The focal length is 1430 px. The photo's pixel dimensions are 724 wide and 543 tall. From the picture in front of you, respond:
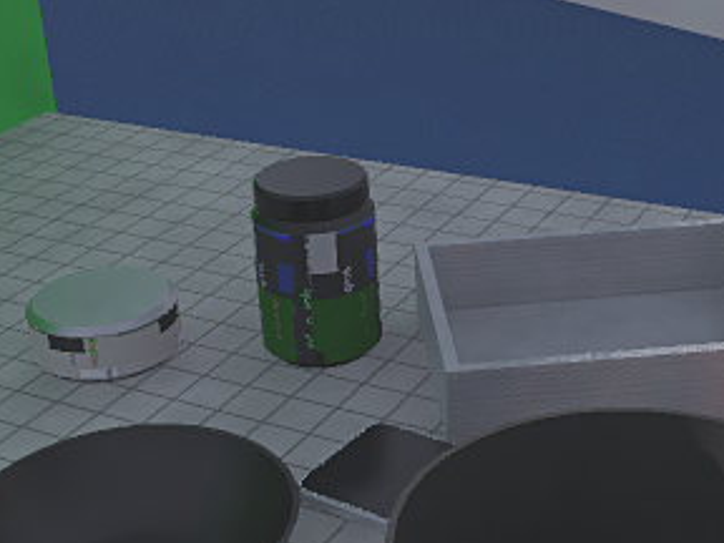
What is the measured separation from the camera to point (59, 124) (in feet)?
3.914

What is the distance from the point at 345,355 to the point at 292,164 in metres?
0.108

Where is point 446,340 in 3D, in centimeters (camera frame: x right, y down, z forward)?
(4.2, 3.5, 71.6)

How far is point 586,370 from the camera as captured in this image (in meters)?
0.691

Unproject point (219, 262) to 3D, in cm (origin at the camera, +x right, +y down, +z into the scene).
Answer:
(-9.1, -0.5, 92.6)

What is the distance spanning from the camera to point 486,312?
83.3 cm

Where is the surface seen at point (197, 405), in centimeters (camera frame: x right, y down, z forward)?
(-8.7, 7.2, 76.0)

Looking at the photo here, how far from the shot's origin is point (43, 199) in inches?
41.02

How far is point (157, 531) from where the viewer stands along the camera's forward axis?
650 mm

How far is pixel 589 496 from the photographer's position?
1.852 ft

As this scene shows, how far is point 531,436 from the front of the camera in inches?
21.59

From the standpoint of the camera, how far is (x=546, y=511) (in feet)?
1.851

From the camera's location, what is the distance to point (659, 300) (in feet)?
2.741
